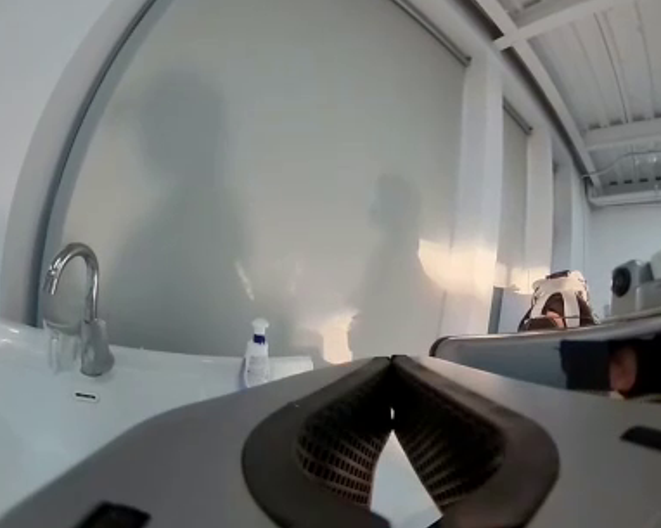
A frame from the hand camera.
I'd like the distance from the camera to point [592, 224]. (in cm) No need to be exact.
244
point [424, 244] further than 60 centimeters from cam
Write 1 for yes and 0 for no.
1
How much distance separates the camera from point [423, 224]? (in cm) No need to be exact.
114
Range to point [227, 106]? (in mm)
727
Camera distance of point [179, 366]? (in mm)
574
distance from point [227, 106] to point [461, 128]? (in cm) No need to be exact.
124
